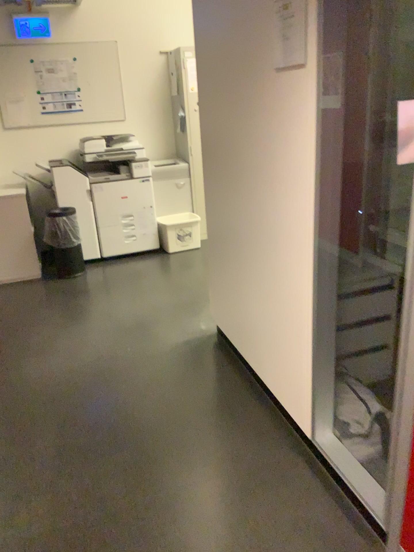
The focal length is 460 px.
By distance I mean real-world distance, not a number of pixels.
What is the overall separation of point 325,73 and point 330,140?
0.65ft

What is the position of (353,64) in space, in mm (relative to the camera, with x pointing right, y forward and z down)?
(807, 2523, -1123)

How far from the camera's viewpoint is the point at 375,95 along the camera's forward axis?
8.55 ft

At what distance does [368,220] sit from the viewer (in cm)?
227

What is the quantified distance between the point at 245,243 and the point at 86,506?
1295 millimetres

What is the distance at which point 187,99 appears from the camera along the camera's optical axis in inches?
179

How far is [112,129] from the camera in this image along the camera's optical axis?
15.9ft

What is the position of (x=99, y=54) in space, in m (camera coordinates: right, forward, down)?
(-1.07, 4.63, -2.17)

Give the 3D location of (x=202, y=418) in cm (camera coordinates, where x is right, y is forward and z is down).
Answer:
(-2, 220, 71)

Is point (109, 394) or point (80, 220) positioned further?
point (80, 220)

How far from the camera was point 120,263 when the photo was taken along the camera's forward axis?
14.6 ft

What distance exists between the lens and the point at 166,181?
470cm

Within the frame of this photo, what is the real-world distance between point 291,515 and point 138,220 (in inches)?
131

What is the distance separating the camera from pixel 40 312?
351 cm

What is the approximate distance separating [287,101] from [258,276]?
0.80 m

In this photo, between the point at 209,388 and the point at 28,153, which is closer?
the point at 209,388

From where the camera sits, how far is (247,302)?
2.31 m

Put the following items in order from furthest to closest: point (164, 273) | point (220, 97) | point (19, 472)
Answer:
point (164, 273)
point (220, 97)
point (19, 472)

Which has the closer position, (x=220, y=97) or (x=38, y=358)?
(x=220, y=97)

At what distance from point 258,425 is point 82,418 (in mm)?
862

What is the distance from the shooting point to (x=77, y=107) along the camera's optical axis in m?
4.64

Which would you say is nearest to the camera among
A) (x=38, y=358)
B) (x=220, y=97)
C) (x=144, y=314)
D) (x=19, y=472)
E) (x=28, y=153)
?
(x=19, y=472)

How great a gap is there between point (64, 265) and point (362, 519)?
3.35 metres
